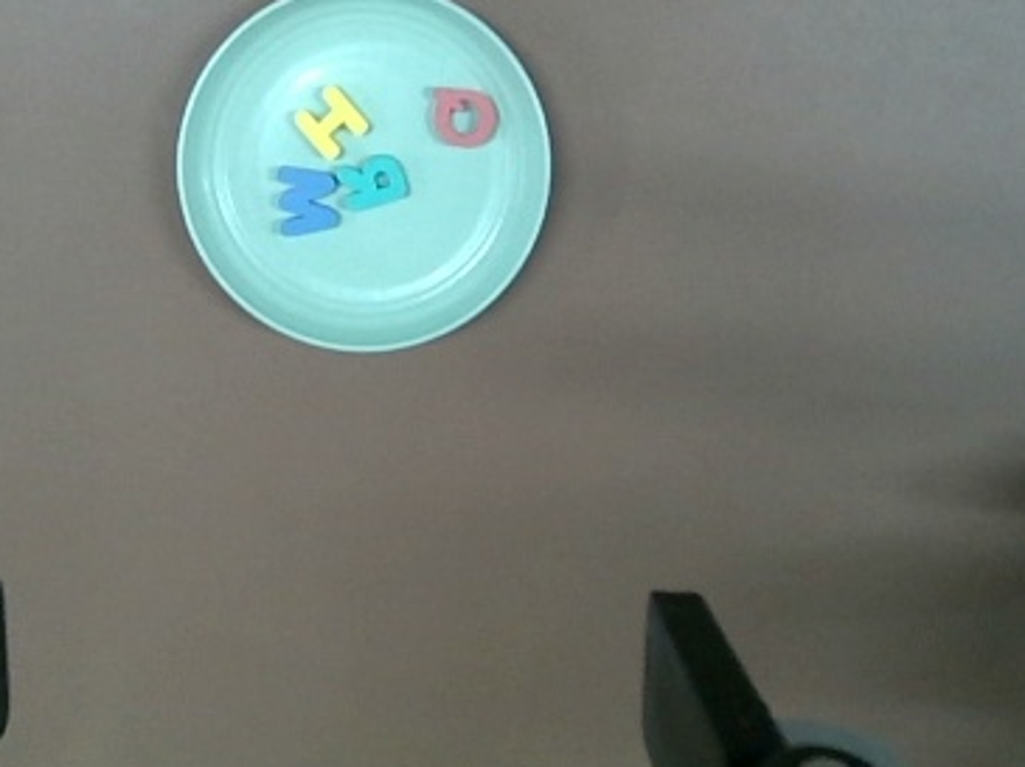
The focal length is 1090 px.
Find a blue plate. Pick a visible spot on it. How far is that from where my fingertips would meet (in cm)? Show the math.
Where the fingertips would meet: pixel (328, 645), depth ≈ 16.4 cm
Blue plate: pixel (366, 139), depth ≈ 60.0 cm
Forward = object depth − fingertip depth = 60.0 − 16.4 = 43.6 cm
Right of the fingertips ≈ -0.6 cm
Down from the fingertips ≈ -11.4 cm
Total distance = √(forward² + right² + down²) = √(43.6² + (-0.6)² + (-11.4)²) = 45.1 cm
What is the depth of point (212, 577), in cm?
65.2
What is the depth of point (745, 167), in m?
0.612
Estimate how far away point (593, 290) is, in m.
0.623
